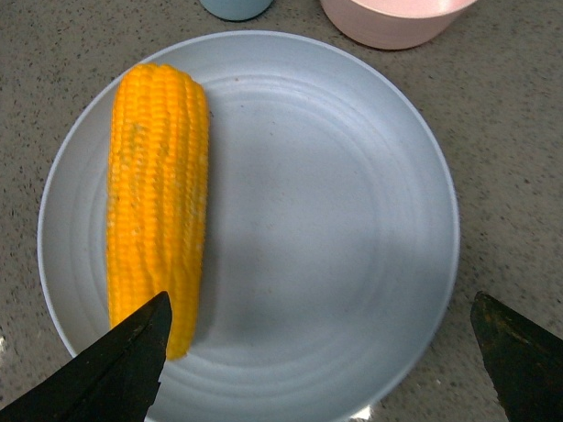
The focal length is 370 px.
**Question:** How far away from the viewer does the spot at pixel <123, 238> sit? No need to be exact.
**Answer:** 17 centimetres

**Question:** Taking the spot at pixel <253, 231> as the reference, how far behind it is the spot at pixel <108, 19> in depth? No need to be exact.
**Answer:** 4 centimetres

**Question:** Roughly how far is the spot at pixel <21, 407> from the spot at pixel <70, 294> in the actual scene? No need to be exact.
**Answer:** 15 centimetres

**Question:** Is it the spot at pixel <70, 294> or the spot at pixel <21, 407> that's closer to the camera?
**Answer:** the spot at pixel <21, 407>

**Question:** distance camera the spot at pixel <222, 136>
No need to be exact.
**Answer:** 23 centimetres

